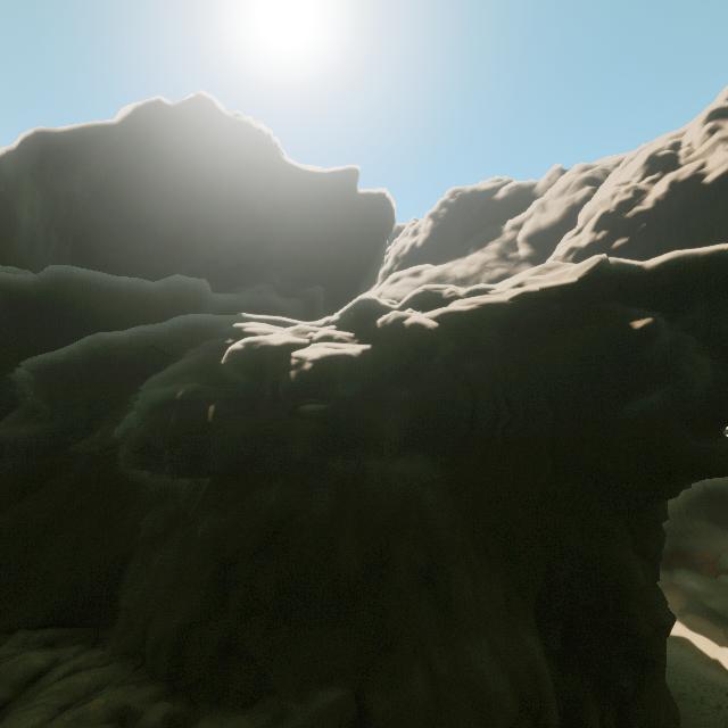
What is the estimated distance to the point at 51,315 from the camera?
17.0 metres

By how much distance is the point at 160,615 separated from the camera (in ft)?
26.9

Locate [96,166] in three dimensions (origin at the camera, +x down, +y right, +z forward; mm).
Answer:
(-16469, -22354, 30375)

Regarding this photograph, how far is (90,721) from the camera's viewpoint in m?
6.69

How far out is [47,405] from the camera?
1385 centimetres

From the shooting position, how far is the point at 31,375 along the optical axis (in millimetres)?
13500

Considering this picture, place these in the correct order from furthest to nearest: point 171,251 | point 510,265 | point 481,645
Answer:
point 510,265 → point 171,251 → point 481,645

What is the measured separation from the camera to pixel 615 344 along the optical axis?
34.0ft

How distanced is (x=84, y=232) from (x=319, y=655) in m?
33.8

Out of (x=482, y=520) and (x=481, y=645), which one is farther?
(x=482, y=520)

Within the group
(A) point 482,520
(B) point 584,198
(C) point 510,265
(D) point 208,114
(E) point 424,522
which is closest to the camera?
(E) point 424,522

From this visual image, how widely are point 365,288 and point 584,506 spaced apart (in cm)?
4129

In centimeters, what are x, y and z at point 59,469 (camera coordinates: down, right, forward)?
(355, -1027, 1228)

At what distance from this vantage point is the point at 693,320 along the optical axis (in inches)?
460

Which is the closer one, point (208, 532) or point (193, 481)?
point (208, 532)

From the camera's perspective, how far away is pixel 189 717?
7.14 metres

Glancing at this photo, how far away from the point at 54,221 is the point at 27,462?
90.2ft

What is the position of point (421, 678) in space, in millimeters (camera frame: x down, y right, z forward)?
(6518, 1190, 7543)

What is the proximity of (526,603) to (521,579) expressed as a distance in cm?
55

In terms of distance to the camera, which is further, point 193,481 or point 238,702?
point 193,481

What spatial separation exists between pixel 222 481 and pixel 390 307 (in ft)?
30.5

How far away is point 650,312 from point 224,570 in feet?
43.9

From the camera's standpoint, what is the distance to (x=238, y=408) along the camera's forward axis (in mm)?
10664
